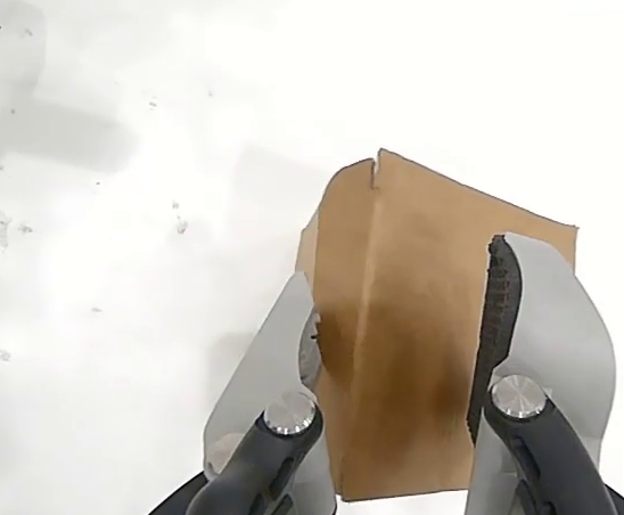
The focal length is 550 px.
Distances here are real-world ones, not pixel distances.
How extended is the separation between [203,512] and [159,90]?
0.199 meters

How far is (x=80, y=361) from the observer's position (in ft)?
0.735

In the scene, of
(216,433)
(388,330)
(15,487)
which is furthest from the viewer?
(15,487)

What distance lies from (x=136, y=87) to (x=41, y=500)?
0.524 ft

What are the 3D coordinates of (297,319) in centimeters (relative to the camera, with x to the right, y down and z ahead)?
(-0.4, 1.3, 11.4)

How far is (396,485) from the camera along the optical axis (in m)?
0.119

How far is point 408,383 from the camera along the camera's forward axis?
0.379 feet

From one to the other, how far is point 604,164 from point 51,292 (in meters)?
0.252

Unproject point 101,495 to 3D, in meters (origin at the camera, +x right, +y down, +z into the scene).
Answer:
(-0.077, 0.088, 0.218)

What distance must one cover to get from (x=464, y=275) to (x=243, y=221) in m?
0.133

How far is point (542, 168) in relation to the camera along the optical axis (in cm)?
25.5

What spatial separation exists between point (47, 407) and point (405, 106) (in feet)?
0.613

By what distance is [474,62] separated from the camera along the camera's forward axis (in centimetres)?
25.9

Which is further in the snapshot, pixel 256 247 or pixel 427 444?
pixel 256 247

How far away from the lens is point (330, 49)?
252 mm

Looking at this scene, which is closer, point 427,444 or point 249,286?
point 427,444

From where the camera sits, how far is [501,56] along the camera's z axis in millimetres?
261

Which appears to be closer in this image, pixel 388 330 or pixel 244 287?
pixel 388 330

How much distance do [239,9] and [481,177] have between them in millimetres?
129

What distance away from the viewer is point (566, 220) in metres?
0.253

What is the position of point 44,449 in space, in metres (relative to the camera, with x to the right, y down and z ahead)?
(-0.096, 0.070, 0.219)

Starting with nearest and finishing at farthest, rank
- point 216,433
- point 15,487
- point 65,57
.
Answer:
point 216,433
point 15,487
point 65,57

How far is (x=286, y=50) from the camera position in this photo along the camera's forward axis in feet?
0.818
